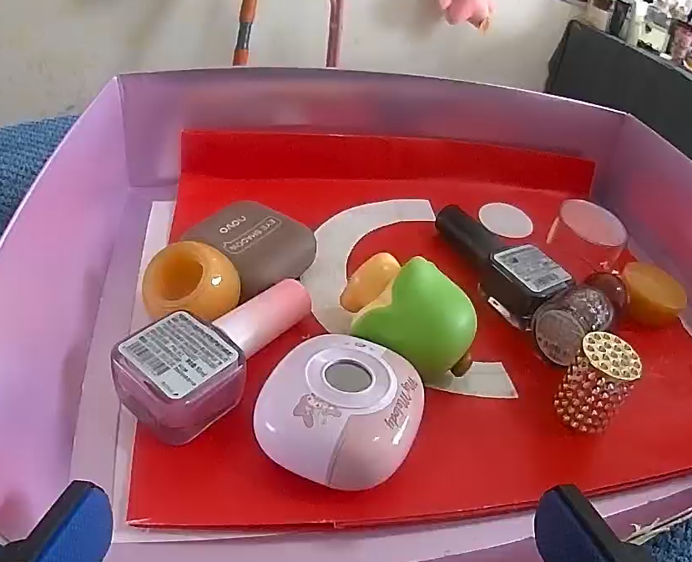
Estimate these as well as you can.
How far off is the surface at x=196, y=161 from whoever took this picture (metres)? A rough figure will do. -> Roughly 0.27 m.
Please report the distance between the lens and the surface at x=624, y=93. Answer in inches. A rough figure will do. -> Around 48 in.
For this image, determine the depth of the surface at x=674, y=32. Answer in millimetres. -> It's roughly 1317 mm from the lens.
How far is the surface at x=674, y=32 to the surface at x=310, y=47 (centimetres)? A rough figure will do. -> Roughly 120 cm in a straight line.
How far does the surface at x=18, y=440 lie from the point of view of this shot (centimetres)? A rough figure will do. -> Somewhere near 11 cm.
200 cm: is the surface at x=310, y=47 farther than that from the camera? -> no
